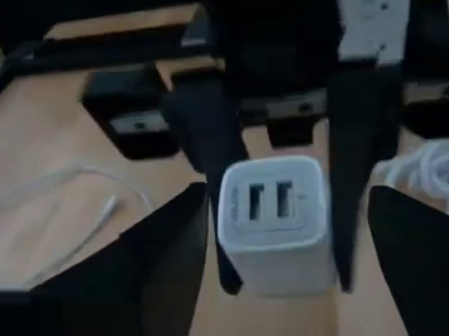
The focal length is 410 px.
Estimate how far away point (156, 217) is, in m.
0.084
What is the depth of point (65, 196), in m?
0.404
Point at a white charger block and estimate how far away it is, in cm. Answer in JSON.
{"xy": [275, 236], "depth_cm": 11.6}
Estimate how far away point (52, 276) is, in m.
0.335
